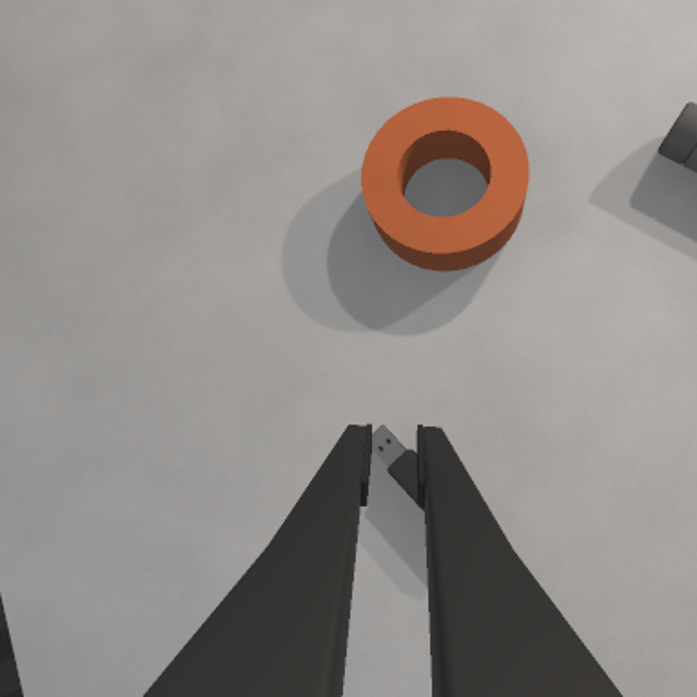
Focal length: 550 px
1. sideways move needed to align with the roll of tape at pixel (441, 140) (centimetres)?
1.6 centimeters to the right
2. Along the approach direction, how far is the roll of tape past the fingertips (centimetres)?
10.5 centimeters
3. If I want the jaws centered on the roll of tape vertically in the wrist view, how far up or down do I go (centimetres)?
5.4 centimeters up
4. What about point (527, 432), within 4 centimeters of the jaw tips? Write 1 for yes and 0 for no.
0
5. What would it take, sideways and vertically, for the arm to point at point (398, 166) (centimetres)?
0.1 centimeters to the right, 4.7 centimeters up
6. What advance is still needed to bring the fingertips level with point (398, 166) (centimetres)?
9.4 centimeters
